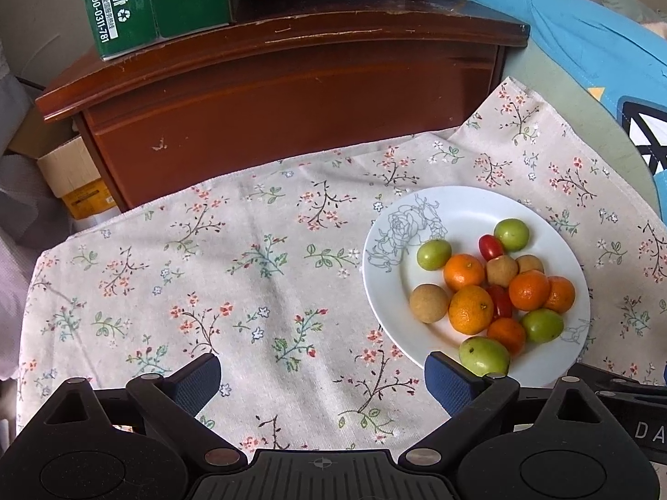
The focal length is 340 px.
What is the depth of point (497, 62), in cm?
30.7
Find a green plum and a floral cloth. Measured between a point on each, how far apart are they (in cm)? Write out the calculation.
Green plum: at (434, 254), depth ≈ 25.8 cm
Floral cloth: at (239, 266), depth ≈ 28.3 cm
Gap in the image plane ≈ 15.6 cm
Depth gap = 28.3 - 25.8 = 2.5 cm
Straight-line distance = √(gap in the image plane² + depth gap²) = √(15.6² + 2.5²) = 15.8 cm
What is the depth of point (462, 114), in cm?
35.8
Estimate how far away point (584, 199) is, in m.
0.269
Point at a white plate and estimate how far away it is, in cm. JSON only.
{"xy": [459, 214], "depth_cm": 30.7}
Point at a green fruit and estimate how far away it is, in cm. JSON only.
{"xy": [513, 233], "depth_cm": 26.3}
